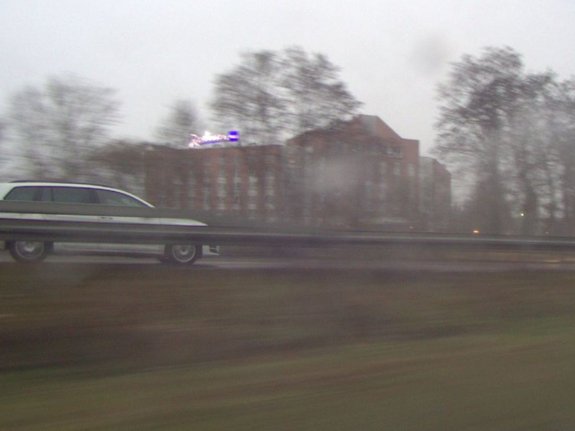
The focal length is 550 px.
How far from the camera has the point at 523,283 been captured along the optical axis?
10.3m

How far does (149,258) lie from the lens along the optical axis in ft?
27.2

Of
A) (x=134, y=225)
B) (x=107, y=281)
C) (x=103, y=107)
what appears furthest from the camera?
(x=103, y=107)

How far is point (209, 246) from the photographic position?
339 inches

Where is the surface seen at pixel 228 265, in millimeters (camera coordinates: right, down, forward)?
(-901, 752, 8555)

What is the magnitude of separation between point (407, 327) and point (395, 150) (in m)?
45.0

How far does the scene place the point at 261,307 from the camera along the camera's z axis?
24.8 feet

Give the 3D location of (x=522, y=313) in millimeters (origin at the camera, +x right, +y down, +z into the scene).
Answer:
(3967, 1581, 8980)

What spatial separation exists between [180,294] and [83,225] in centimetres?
187

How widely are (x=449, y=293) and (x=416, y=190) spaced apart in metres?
48.5

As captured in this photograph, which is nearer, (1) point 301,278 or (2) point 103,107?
(1) point 301,278

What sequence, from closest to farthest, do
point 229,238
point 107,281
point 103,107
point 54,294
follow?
point 54,294
point 107,281
point 229,238
point 103,107

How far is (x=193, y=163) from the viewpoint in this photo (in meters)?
38.7

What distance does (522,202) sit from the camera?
55.6 m

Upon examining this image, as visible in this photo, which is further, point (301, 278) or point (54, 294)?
point (301, 278)

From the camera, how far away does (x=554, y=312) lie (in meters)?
9.11

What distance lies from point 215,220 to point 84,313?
2.55 metres

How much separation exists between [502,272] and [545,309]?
4.80 feet

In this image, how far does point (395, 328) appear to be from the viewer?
317 inches

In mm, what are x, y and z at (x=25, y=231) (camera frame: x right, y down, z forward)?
(-3672, 222, 8010)

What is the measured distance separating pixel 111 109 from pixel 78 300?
1640 inches

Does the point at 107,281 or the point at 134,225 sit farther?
the point at 134,225

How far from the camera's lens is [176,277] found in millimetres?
7945
